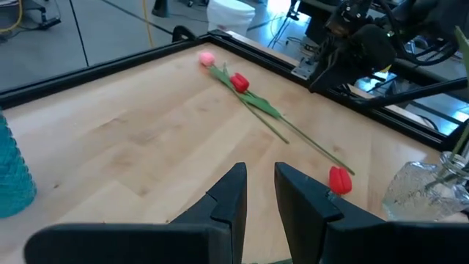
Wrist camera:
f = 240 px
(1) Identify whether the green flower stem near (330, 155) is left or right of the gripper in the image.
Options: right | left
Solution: right
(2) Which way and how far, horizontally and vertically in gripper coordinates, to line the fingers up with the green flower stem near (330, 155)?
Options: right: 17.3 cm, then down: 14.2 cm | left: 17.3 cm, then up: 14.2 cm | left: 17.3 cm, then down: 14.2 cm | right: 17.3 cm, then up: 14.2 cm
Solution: right: 17.3 cm, then down: 14.2 cm
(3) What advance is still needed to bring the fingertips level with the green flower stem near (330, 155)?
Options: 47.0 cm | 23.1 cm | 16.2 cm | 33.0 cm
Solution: 33.0 cm
